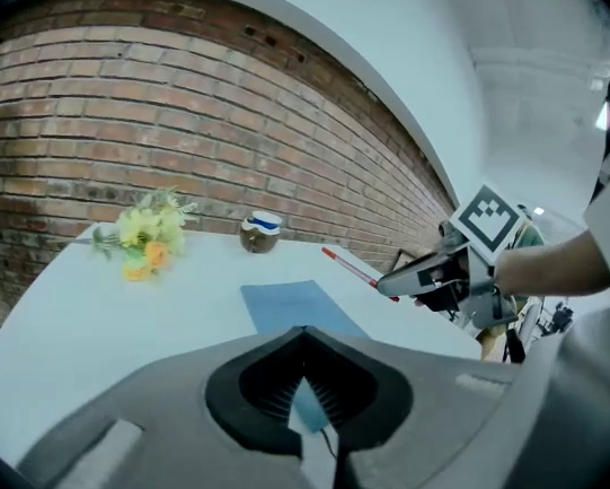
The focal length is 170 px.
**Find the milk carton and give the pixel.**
No milk carton visible

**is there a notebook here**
Yes

